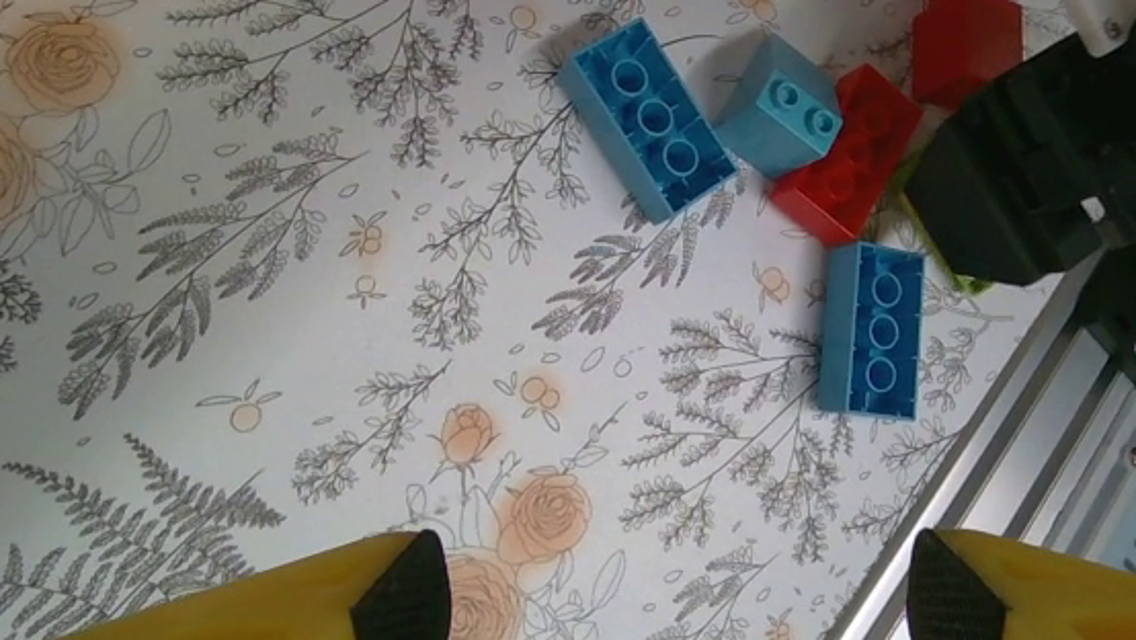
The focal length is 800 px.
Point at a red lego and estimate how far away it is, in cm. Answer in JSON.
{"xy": [831, 193], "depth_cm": 29.7}
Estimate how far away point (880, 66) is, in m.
0.340
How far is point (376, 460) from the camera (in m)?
0.249
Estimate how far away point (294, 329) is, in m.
0.245
